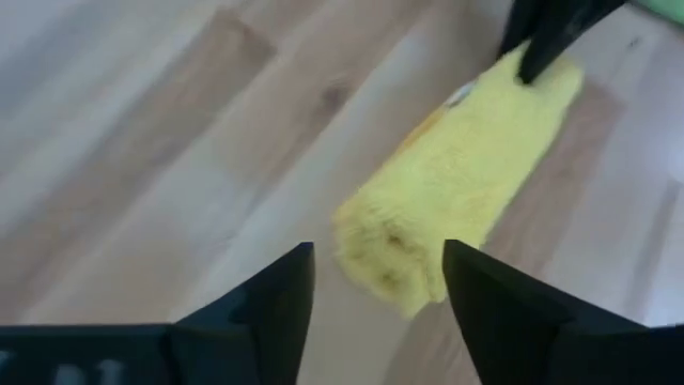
is the spot at (119, 266) more distant from the lens than the spot at (131, 51)
Yes or no?
No.
What's the camera's distance to the spot at (246, 235)? Roughly is fine. Tell me briefly.
I'd say 0.16 metres.
Which object, the spot at (507, 44) or the spot at (223, 165), has more distance to the camera? Tell me briefly.
The spot at (507, 44) is further.
Which is nearer to us in this shot, the spot at (233, 307) or the spot at (133, 217)? Tell me briefly.
The spot at (233, 307), by the look of it.
Find the real distance, not the image one, between the spot at (246, 235) and the spot at (223, 165). Roughly is fine. Tell me briefly.
~0.04 metres
